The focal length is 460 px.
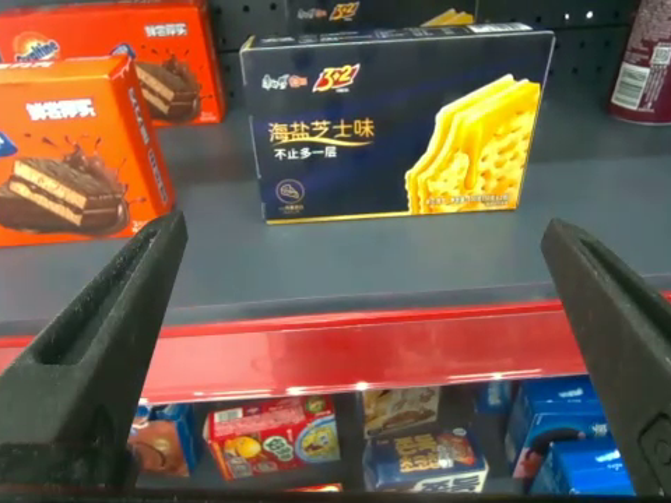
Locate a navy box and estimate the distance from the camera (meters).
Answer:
(399, 126), 0.253 meters

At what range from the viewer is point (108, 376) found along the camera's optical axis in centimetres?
7.9

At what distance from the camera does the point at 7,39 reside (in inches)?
14.89

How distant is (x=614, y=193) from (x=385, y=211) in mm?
164

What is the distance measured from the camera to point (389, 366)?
241mm

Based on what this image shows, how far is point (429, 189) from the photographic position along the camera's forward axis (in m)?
0.28

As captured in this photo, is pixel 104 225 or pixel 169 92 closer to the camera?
pixel 104 225

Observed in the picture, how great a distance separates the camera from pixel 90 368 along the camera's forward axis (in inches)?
2.91

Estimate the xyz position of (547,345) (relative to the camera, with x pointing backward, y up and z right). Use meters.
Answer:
(-0.242, -0.050, 0.112)

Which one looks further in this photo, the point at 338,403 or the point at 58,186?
the point at 338,403

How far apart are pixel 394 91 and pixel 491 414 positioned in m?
0.51

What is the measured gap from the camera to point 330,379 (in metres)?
0.24

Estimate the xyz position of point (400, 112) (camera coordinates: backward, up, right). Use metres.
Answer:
(-0.248, 0.075, 0.035)

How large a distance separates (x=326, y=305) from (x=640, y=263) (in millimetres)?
176

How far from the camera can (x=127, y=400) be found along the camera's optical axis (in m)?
0.09

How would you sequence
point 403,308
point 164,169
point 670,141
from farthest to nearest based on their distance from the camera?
point 670,141, point 164,169, point 403,308

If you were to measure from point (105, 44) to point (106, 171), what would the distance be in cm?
19.5

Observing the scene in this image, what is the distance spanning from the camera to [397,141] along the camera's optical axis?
0.847 ft
